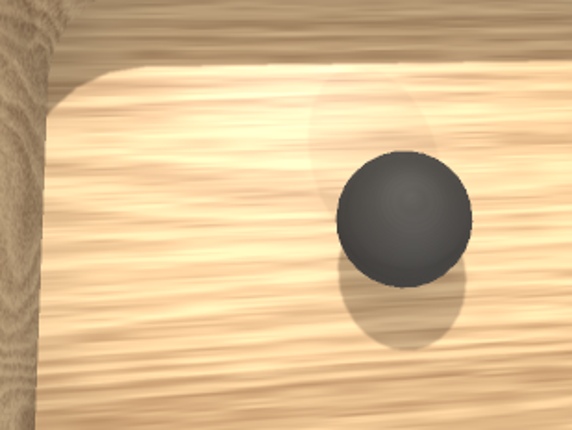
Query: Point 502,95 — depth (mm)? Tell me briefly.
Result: I'd estimate 243 mm.
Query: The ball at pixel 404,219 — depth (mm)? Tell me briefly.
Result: I'd estimate 189 mm.
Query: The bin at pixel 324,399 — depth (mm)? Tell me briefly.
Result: I'd estimate 218 mm.
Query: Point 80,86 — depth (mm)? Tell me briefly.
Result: I'd estimate 250 mm.
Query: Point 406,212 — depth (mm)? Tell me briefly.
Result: I'd estimate 189 mm.
